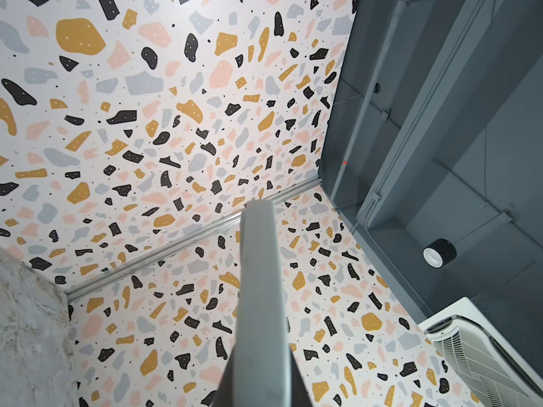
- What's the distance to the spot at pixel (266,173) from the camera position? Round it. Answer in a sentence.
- The z-distance from the camera to the spot at pixel (266,173) is 95 cm.
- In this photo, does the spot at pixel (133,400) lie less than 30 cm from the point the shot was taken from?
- No
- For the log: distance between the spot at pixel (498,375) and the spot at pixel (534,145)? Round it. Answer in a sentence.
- The Euclidean distance from the spot at pixel (498,375) to the spot at pixel (534,145) measures 162 cm.
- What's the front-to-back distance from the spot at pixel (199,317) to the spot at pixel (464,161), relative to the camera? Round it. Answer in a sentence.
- In this image, the spot at pixel (464,161) is behind the spot at pixel (199,317) by roughly 177 cm.
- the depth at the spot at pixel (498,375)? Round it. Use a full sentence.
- The distance from the camera to the spot at pixel (498,375) comes out to 208 cm.
